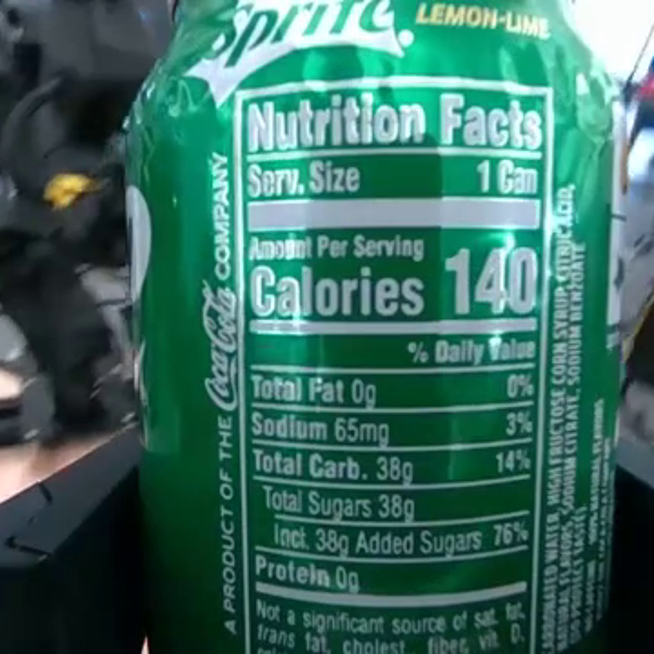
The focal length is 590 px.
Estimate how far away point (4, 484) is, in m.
0.62
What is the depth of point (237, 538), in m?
0.07
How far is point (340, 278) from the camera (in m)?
0.06
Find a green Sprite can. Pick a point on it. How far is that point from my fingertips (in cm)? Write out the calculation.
Where the fingertips would meet: pixel (365, 430), depth ≈ 10.9 cm
Green Sprite can: pixel (376, 142), depth ≈ 5.9 cm
Forward = object depth − fingertip depth = 5.9 − 10.9 = -5.0 cm
Right of the fingertips ≈ -0.4 cm
Down from the fingertips ≈ -3.7 cm
Distance = √(forward² + right² + down²) = √((-5.0)² + (-0.4)² + (-3.7)²) = 6.2 cm
